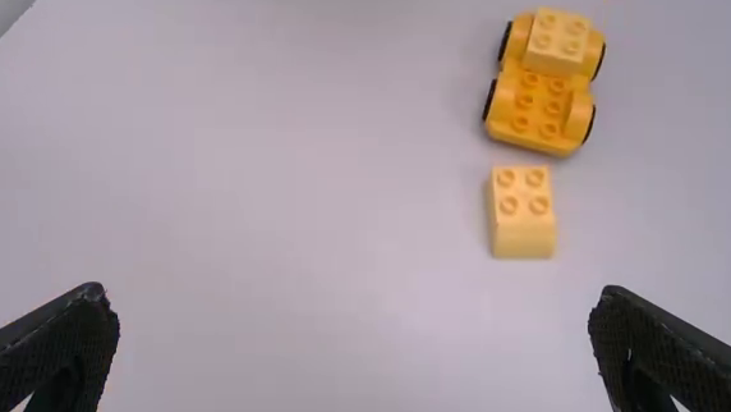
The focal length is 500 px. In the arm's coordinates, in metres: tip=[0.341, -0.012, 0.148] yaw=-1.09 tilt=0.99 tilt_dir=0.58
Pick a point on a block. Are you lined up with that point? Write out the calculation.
Block: pixel (518, 191)
Spot straight below the gripper: (405, 382)
Gap right in the picture ≈ 0.069 m
Gap up in the picture ≈ 0.093 m
Picture right, in the arm's axes = (cos(yaw), sin(yaw)) = (cos(-1.09), sin(-1.09)) = (0.462, -0.887)
Picture up, in the arm's axes = (-sin(yaw), cos(yaw)) = (0.887, 0.462)
Move = gap right · picture right + gap up · picture up = 0.069 · (0.462, -0.887) + 0.093 · (0.887, 0.462) = (0.114, -0.018) m
Goal = tip + move = (0.341, -0.012) + (0.114, -0.018) = (0.455, -0.030) m
Distance to move = √(0.114² + (-0.018)²) = 0.115 m
Lined up (within 0.02 m)? 0.115 ≥ 0.02, so no
